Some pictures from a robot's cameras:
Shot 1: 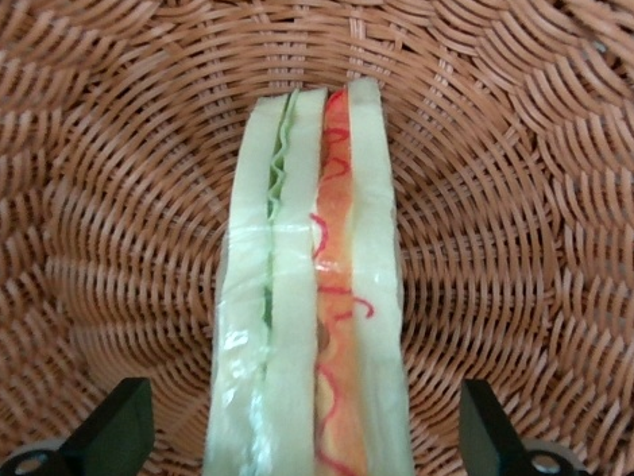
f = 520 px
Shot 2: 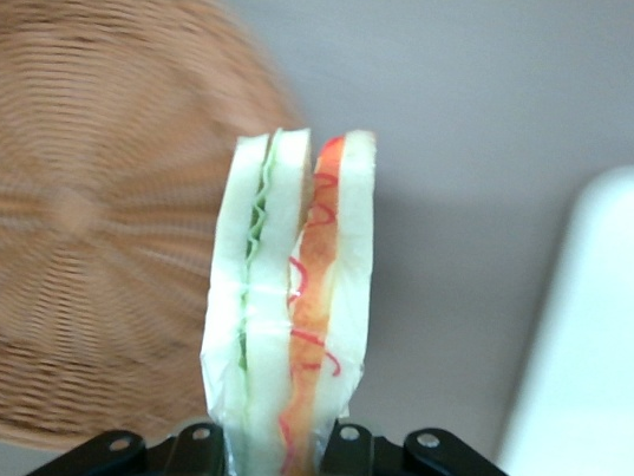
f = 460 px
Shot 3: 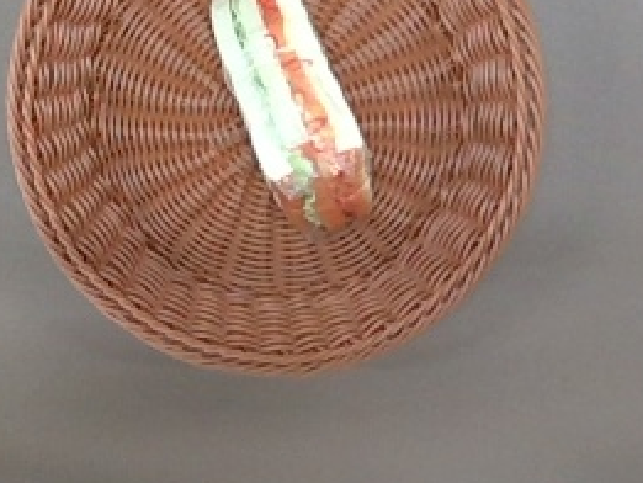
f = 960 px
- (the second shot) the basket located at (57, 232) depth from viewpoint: 0.294 m
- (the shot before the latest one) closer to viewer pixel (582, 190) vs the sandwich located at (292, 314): the sandwich located at (292, 314)
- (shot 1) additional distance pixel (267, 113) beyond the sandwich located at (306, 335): 0.050 m
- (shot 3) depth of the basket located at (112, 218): 0.572 m
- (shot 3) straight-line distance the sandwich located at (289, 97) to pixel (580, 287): 0.239 m
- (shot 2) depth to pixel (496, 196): 0.292 m
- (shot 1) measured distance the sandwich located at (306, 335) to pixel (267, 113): 0.086 m
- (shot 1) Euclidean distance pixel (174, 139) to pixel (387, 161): 0.090 m
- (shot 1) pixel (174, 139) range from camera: 0.208 m
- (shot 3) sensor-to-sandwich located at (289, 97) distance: 0.475 m
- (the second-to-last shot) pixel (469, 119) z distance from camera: 0.282 m
